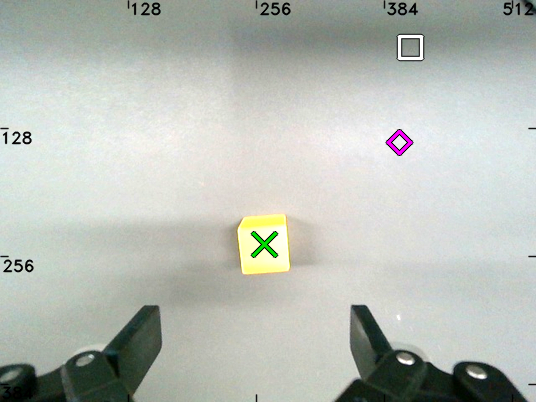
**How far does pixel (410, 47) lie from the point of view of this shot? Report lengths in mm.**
351 millimetres

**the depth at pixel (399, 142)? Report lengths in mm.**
366 millimetres

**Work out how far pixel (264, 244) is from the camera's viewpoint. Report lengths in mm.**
330 millimetres

